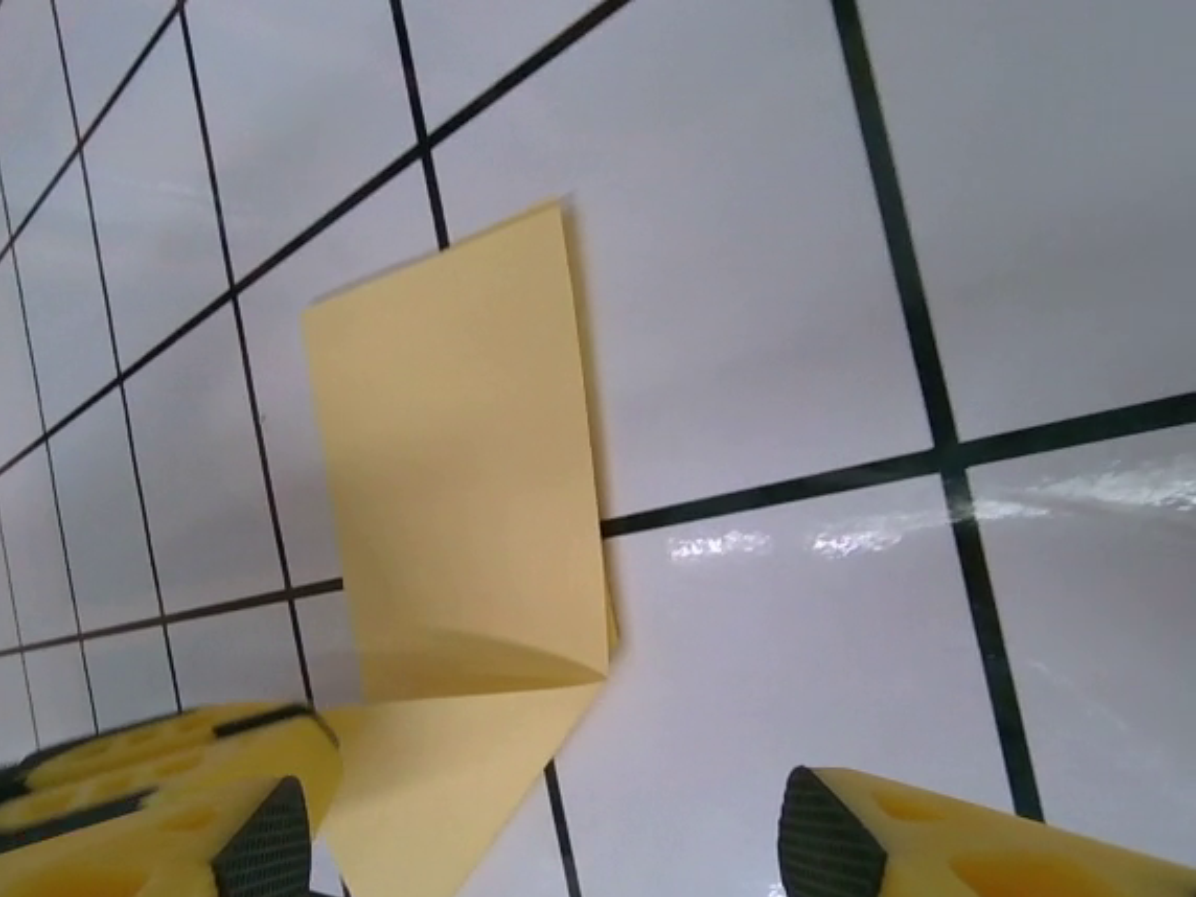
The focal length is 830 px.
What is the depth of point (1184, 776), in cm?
11.2
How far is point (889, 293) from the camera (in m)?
0.13
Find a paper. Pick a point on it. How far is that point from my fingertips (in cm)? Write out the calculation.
Where the fingertips would meet: pixel (544, 815), depth ~ 9.3 cm
Paper: pixel (454, 481), depth ~ 20.5 cm
Ahead = object depth - fingertip depth = 20.5 - 9.3 = 11.2 cm
Right of the fingertips ~ -2.0 cm
Down from the fingertips ~ -4.2 cm
Total distance = sqrt(ahead**2 + right**2 + down**2) = sqrt(11.2**2 + (-2.0)**2 + (-4.2)**2) = 12.1 cm
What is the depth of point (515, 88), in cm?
17.9
